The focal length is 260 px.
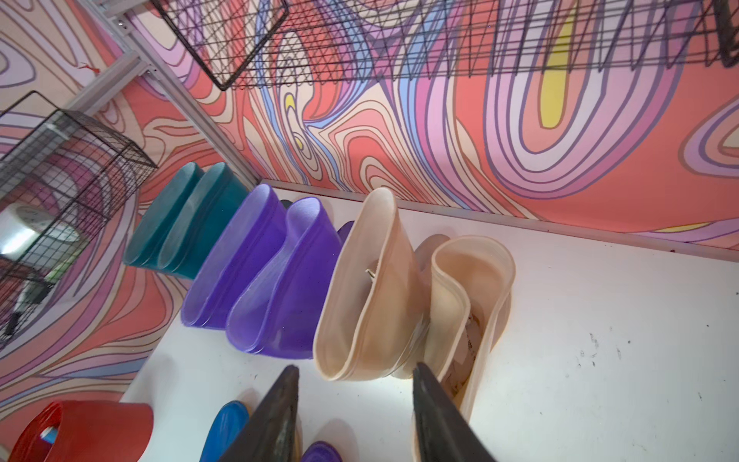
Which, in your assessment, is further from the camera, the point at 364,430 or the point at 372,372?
the point at 364,430

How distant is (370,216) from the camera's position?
26.5cm

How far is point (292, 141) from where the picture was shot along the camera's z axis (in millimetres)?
630

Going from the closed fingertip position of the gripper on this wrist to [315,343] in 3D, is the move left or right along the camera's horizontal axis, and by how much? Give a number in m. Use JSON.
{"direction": "left", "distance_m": 0.035}

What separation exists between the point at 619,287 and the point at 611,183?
145 millimetres

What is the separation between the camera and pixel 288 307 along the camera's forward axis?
10.51 inches

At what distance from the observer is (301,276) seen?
0.28m

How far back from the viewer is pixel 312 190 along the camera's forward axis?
73.7 cm

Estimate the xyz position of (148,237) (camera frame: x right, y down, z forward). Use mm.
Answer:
(-296, 9, 369)

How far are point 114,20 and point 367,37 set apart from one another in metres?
0.51

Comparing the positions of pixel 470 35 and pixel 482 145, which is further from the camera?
pixel 482 145

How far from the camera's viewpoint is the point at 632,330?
1.172ft

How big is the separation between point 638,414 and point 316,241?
1.444ft

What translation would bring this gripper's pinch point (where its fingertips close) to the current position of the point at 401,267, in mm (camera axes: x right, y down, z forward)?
(45, -15, 170)

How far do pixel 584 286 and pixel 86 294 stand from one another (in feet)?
3.11

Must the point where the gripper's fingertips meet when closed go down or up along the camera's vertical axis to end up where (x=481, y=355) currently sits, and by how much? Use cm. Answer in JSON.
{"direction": "down", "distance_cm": 2.7}

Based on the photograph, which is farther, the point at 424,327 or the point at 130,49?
the point at 130,49

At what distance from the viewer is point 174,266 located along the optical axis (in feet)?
1.11

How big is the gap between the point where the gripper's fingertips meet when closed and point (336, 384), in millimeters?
407

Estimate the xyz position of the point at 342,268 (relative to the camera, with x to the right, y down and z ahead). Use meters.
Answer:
(-0.014, 0.034, 0.245)

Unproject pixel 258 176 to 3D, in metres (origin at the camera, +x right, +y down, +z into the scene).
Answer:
(-0.319, -0.165, 0.847)

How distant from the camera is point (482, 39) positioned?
31.4cm

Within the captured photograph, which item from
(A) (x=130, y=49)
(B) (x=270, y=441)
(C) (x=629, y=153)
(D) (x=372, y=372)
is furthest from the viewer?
(A) (x=130, y=49)

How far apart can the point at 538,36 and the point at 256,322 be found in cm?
41.4

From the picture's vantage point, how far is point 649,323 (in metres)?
0.35

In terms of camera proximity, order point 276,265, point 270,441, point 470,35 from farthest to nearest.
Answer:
point 470,35 → point 276,265 → point 270,441

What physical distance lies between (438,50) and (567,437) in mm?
494
